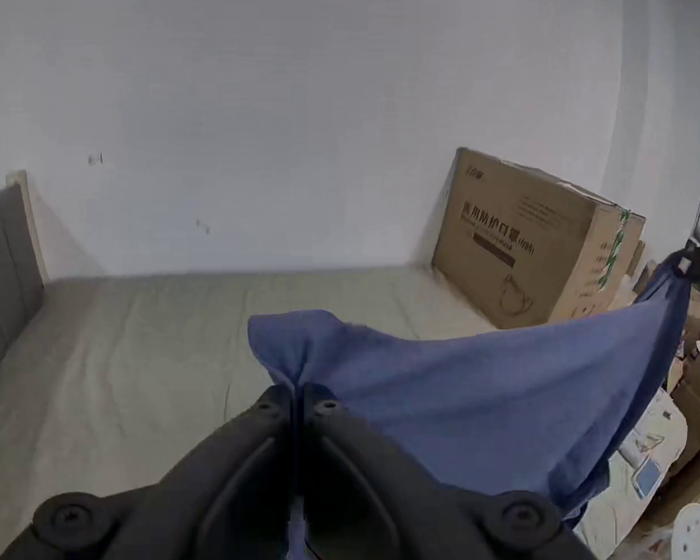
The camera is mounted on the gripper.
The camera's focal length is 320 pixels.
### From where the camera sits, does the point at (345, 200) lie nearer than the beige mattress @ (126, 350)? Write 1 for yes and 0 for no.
0

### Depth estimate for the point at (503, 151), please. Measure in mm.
~1212 millimeters

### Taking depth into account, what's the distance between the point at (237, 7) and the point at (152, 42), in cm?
~25.6 centimeters

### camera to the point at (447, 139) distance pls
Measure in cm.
~110.2 centimeters

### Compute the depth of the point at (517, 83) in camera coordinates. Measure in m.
~1.073 meters

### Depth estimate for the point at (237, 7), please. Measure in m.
~0.625 meters

